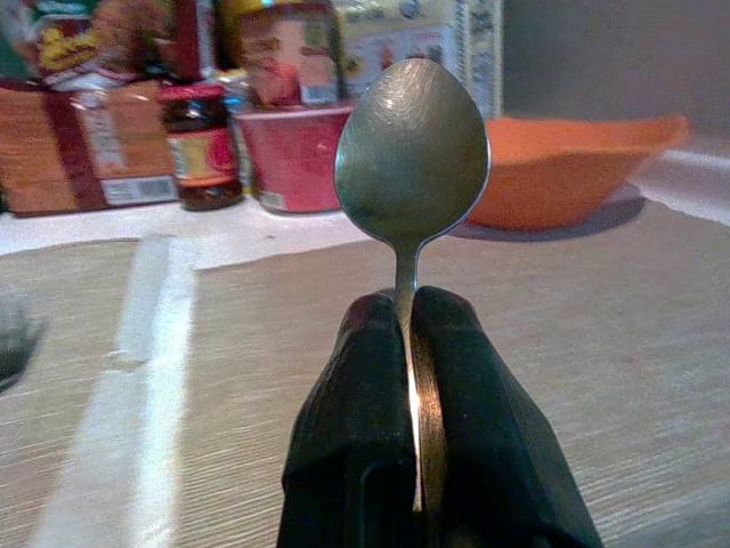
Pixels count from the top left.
Of the spot at (x=414, y=169) and the spot at (x=253, y=393), which is a longer way from the camera?
=> The spot at (x=253, y=393).
Of the spot at (x=106, y=377) and the spot at (x=237, y=525), which is a longer way from the camera?
=> The spot at (x=106, y=377).
Of the spot at (x=670, y=267) and the spot at (x=269, y=164), which is a longer way from the camera?
=> The spot at (x=269, y=164).
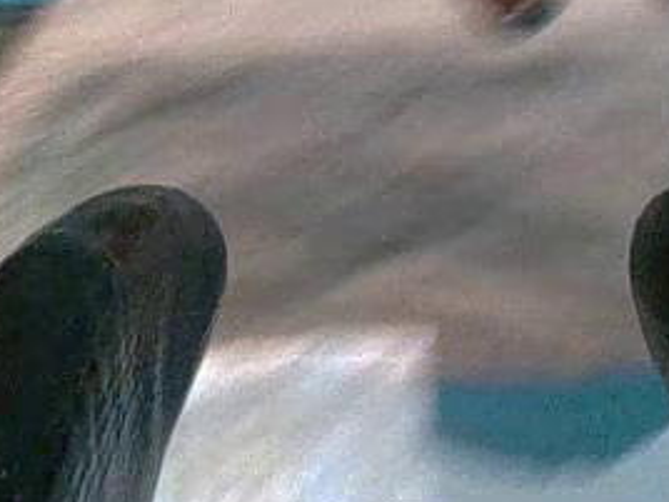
Of the spot at (x=200, y=233) and the spot at (x=218, y=106), which is a longer way from the camera?
=> The spot at (x=218, y=106).
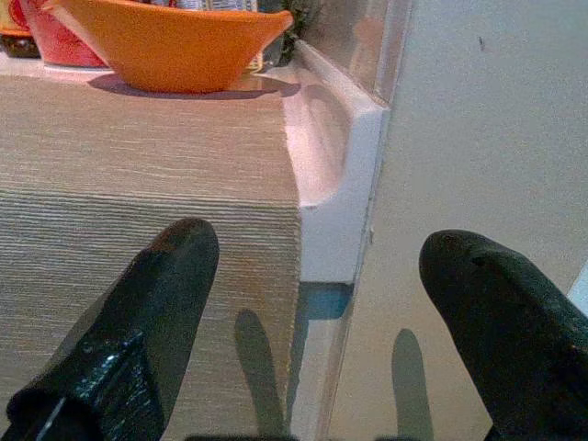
Of the spot at (x=265, y=380) and the spot at (x=504, y=294), which is a longer way from the camera?
=> The spot at (x=265, y=380).
